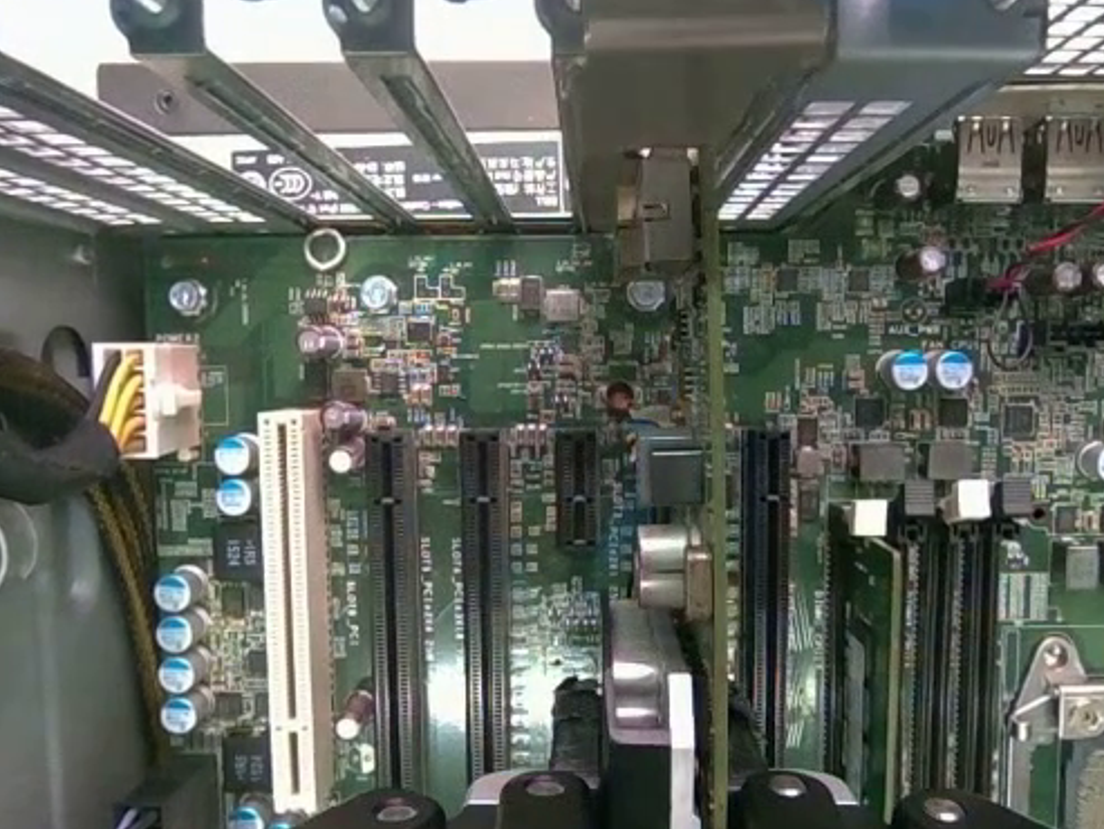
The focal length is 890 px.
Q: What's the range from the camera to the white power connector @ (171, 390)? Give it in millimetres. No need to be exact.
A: 176 mm.
